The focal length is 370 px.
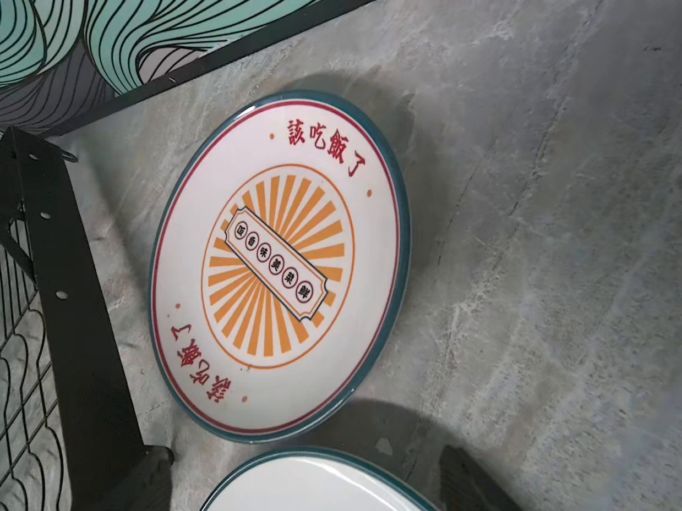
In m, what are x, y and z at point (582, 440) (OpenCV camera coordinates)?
(0.094, 0.068, 0.159)

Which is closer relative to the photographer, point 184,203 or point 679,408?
point 679,408

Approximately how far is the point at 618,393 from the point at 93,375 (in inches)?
11.68

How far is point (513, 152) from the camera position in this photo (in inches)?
7.75

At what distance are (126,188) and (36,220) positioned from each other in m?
0.084

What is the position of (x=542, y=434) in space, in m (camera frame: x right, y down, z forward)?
(0.082, 0.069, 0.165)

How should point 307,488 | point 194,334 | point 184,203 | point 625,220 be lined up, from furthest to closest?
point 184,203 → point 194,334 → point 307,488 → point 625,220

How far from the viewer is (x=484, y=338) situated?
0.183m

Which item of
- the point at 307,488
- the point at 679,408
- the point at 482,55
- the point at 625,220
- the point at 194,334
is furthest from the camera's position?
the point at 194,334

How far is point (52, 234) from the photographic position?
11.90 inches

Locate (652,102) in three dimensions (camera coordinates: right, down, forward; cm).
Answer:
(13.1, -6.1, 17.7)

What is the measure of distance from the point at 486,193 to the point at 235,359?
0.177 metres

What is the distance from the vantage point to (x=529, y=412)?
0.169 metres

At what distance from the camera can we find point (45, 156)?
377mm

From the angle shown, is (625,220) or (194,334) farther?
(194,334)

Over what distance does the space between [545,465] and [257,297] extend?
0.562 feet

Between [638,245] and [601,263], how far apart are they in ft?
0.045

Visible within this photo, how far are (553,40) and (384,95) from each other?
0.290 feet

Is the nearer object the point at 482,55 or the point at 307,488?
the point at 307,488

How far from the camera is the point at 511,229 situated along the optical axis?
0.619ft

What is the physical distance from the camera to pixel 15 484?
12.61 inches

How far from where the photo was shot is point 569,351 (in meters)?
0.168

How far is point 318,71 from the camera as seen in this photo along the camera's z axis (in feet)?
0.886
